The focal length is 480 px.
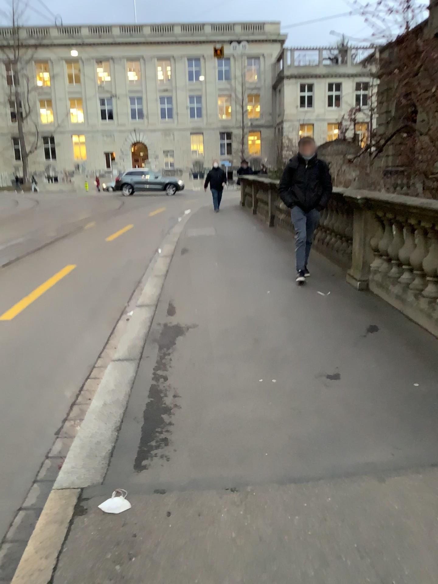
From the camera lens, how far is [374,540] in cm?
192

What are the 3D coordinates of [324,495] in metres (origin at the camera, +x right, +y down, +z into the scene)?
(0.48, 0.95, 2.19)

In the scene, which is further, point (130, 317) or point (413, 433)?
point (130, 317)

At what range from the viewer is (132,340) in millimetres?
4297

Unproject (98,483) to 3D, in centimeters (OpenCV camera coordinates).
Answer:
(-59, 97, 236)

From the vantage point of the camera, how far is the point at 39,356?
429 cm

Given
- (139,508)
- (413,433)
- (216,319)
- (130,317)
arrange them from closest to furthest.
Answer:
(139,508)
(413,433)
(216,319)
(130,317)

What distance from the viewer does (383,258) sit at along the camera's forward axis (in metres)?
4.90

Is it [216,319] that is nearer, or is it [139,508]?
[139,508]

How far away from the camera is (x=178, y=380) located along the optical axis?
11.2 ft

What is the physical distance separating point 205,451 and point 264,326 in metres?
1.89

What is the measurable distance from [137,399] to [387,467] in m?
1.61

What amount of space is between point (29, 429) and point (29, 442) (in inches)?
6.7

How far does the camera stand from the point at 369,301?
485 cm

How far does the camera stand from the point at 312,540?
1937 mm

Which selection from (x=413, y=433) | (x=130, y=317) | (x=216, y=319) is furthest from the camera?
(x=130, y=317)

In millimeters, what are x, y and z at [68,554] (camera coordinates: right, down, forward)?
(-594, 1066, 1914)

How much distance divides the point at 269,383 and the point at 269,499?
3.78 ft

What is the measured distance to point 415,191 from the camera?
401 centimetres

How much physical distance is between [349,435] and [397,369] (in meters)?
0.96

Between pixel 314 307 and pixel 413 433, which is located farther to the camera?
pixel 314 307

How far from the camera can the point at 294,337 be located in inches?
159

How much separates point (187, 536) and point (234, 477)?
17.3 inches
